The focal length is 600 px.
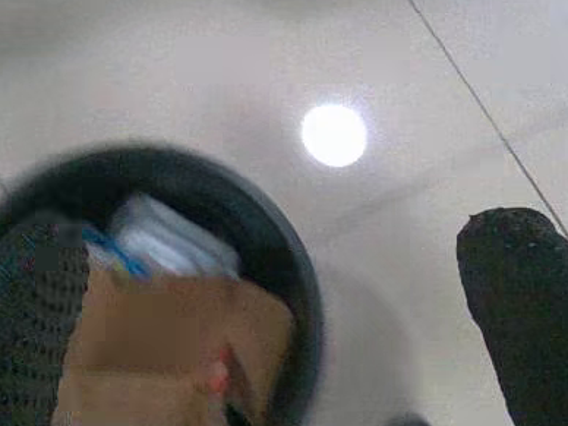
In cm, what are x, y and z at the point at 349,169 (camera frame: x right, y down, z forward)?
(7.1, -4.9, 66.6)

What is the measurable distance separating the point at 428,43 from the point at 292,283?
437 millimetres

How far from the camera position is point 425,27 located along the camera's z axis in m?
0.732

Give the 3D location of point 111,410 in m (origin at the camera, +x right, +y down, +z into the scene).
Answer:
(-0.115, 0.133, 0.392)

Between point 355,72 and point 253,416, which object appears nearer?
point 253,416

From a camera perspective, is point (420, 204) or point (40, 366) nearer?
point (40, 366)

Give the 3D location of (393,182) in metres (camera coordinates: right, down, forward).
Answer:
(0.119, -0.034, 0.670)

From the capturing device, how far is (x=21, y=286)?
2.88 inches

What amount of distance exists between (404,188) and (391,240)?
0.209ft

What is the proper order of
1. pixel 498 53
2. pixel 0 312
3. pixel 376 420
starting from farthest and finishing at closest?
pixel 498 53
pixel 376 420
pixel 0 312

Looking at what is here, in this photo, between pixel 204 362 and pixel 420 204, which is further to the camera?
pixel 420 204

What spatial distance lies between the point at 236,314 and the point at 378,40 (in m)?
0.439

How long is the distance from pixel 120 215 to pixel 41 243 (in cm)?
35.5

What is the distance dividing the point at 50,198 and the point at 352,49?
42.7 centimetres

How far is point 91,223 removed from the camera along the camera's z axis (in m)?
0.445

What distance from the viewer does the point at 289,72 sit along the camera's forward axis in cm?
68.9

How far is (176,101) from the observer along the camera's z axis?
66.2cm

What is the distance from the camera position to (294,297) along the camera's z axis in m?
0.413

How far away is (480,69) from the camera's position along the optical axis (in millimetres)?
728

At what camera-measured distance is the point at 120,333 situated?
384 millimetres

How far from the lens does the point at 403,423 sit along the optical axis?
23.25 inches

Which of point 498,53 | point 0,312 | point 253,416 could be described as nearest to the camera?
point 0,312

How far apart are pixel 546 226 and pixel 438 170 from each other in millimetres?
607
